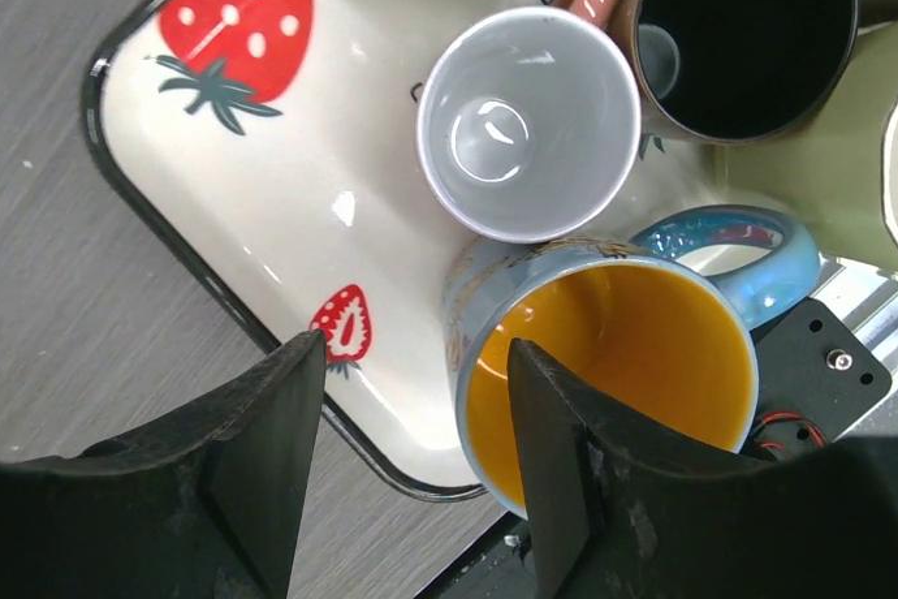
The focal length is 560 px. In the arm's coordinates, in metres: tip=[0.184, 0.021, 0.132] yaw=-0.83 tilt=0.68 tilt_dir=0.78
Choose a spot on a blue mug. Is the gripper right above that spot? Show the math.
Blue mug: pixel (644, 324)
Where the gripper would land: (425, 273)
Offset right in the image ≈ 0.082 m
Offset up in the image ≈ -0.007 m
Image right, in the arm's axes = (cos(yaw), sin(yaw)) = (cos(-0.83), sin(-0.83)) = (0.675, -0.738)
Image up, in the arm's axes = (-sin(yaw), cos(yaw)) = (0.738, 0.675)
Move = offset right × image right + offset up × image up = 0.082 × (0.675, -0.738) + (-0.007) × (0.738, 0.675) = (0.050, -0.065) m
New position = tip + move = (0.184, 0.021) + (0.050, -0.065) = (0.234, -0.044) m
Distance to move = √(0.050² + (-0.065)²) = 0.082 m
Lined up (within 0.02 m)? 0.082 ≥ 0.02, so no
